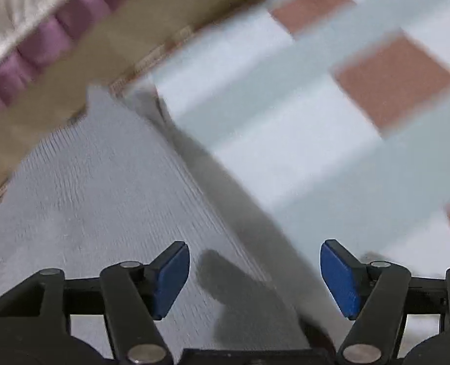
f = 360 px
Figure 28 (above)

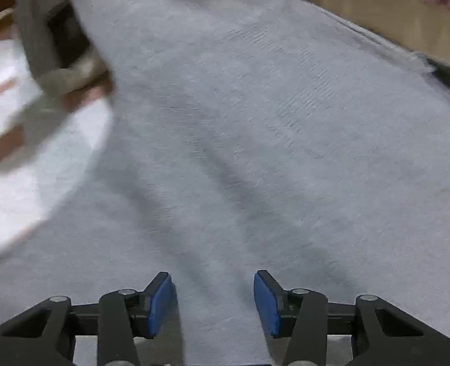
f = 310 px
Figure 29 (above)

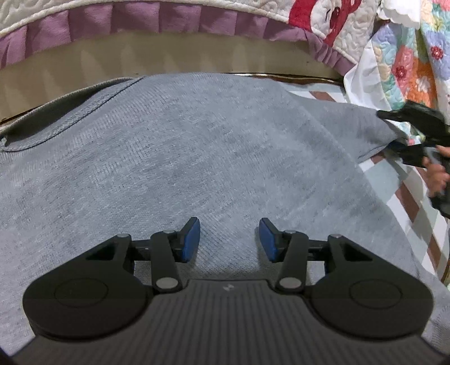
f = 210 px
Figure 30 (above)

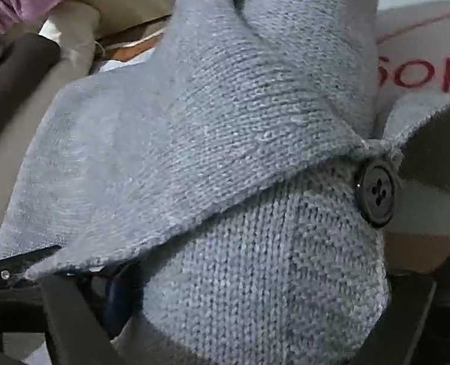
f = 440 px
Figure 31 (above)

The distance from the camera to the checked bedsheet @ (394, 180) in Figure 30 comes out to 32 cm.
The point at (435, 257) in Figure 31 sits 16 cm from the camera.
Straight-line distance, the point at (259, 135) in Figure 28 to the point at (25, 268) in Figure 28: 24 cm.
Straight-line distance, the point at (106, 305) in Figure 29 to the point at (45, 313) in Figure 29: 2 cm.
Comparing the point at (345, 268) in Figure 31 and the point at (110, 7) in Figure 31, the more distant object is the point at (110, 7) in Figure 31.
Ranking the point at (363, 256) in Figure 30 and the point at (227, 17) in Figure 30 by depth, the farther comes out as the point at (227, 17) in Figure 30.
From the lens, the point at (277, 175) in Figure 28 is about 24 cm away.
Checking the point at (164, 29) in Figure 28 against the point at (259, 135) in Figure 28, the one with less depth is the point at (259, 135) in Figure 28.
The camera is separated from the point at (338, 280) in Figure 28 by 11 cm.
